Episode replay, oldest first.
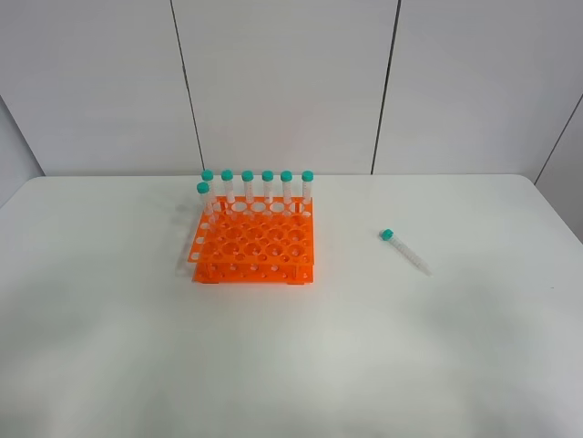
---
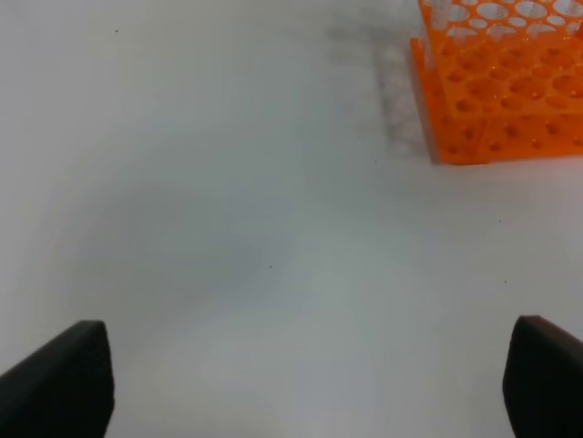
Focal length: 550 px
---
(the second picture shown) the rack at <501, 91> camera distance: 45.3 centimetres.
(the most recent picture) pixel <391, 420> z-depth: 35.7 centimetres.
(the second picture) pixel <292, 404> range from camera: 36.3 centimetres.
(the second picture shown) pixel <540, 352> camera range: 10.8 centimetres.
